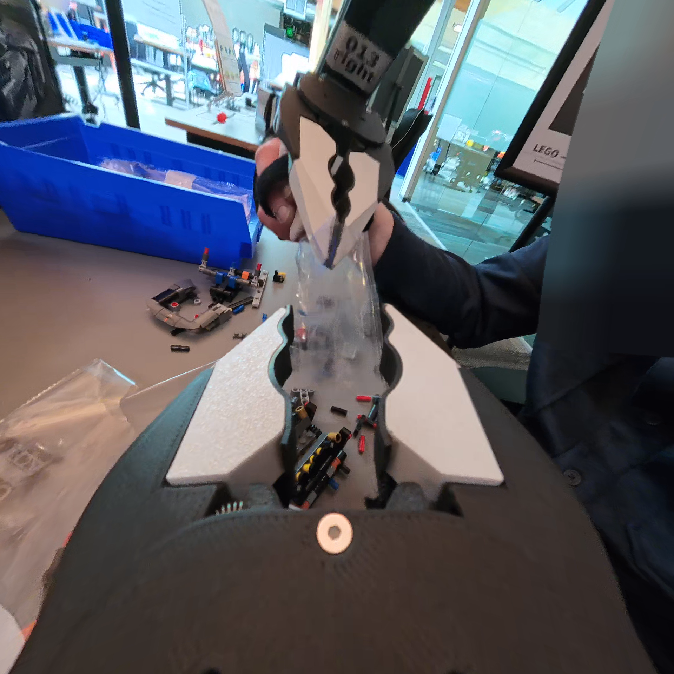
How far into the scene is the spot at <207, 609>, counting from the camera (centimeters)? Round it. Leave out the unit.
4
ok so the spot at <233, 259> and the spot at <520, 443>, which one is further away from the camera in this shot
spot at <233, 259>
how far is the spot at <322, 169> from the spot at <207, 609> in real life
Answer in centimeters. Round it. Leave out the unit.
19
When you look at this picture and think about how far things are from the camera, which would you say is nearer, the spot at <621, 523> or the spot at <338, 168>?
spot at <338, 168>
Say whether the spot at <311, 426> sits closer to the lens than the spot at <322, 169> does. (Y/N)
N
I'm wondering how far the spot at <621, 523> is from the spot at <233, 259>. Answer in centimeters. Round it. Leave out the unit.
50
